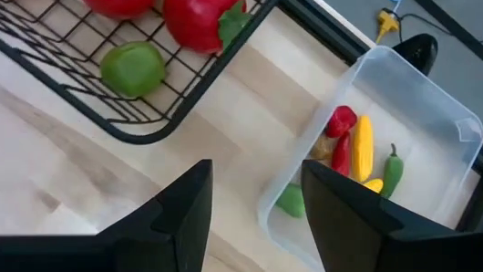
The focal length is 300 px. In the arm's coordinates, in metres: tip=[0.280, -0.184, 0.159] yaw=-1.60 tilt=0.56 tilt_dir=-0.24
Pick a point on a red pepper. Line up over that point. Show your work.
Red pepper: at (344, 118)
Going straight down, the gripper lands at: (223, 178)
Error right in the picture ≈ 0.111 m
Error up in the picture ≈ 0.056 m
Picture right, in the arm's axes = (cos(yaw), sin(yaw)) = (cos(-1.60), sin(-1.60)) = (-0.029, -1.000)
Picture up, in the arm's axes = (-sin(yaw), cos(yaw)) = (1.000, -0.029)
Move = error right × picture right + error up × picture up = 0.111 × (-0.029, -1.000) + 0.056 × (1.000, -0.029) = (0.053, -0.113) m
Goal = tip + move = (0.280, -0.184) + (0.053, -0.113) = (0.333, -0.297) m
Length of the move = √(0.053² + (-0.113)²) = 0.125 m
Lined up before moving (within 0.02 m)? 0.125 ≥ 0.02, so no
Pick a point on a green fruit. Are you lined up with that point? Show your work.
Green fruit: at (131, 64)
Going straight down, the gripper lands at: (223, 178)
Error right in the picture ≈ -0.079 m
Error up in the picture ≈ 0.087 m
Picture right, in the arm's axes = (cos(yaw), sin(yaw)) = (cos(-1.60), sin(-1.60)) = (-0.029, -1.000)
Picture up, in the arm's axes = (-sin(yaw), cos(yaw)) = (1.000, -0.029)
Move = error right × picture right + error up × picture up = -0.079 × (-0.029, -1.000) + 0.087 × (1.000, -0.029) = (0.089, 0.076) m
Goal = tip + move = (0.280, -0.184) + (0.089, 0.076) = (0.369, -0.108) m
Length of the move = √(0.089² + 0.076²) = 0.117 m
Lined up (within 0.02 m)? 0.117 ≥ 0.02, so no
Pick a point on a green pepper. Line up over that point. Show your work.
Green pepper: at (395, 164)
Going straight down, the gripper lands at: (223, 178)
Error right in the picture ≈ 0.169 m
Error up in the picture ≈ 0.015 m
Picture right, in the arm's axes = (cos(yaw), sin(yaw)) = (cos(-1.60), sin(-1.60)) = (-0.029, -1.000)
Picture up, in the arm's axes = (-sin(yaw), cos(yaw)) = (1.000, -0.029)
Move = error right × picture right + error up × picture up = 0.169 × (-0.029, -1.000) + 0.015 × (1.000, -0.029) = (0.010, -0.169) m
Goal = tip + move = (0.280, -0.184) + (0.010, -0.169) = (0.290, -0.353) m
Length of the move = √(0.010² + (-0.169)²) = 0.169 m
Lined up before moving (within 0.02 m)? 0.169 ≥ 0.02, so no
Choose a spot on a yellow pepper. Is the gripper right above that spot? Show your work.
Yellow pepper: at (362, 158)
Going straight down, the gripper lands at: (223, 178)
Error right in the picture ≈ 0.131 m
Error up in the picture ≈ 0.020 m
Picture right, in the arm's axes = (cos(yaw), sin(yaw)) = (cos(-1.60), sin(-1.60)) = (-0.029, -1.000)
Picture up, in the arm's axes = (-sin(yaw), cos(yaw)) = (1.000, -0.029)
Move = error right × picture right + error up × picture up = 0.131 × (-0.029, -1.000) + 0.020 × (1.000, -0.029) = (0.016, -0.132) m
Goal = tip + move = (0.280, -0.184) + (0.016, -0.132) = (0.296, -0.316) m
Length of the move = √(0.016² + (-0.132)²) = 0.133 m
Lined up (within 0.02 m)? 0.133 ≥ 0.02, so no
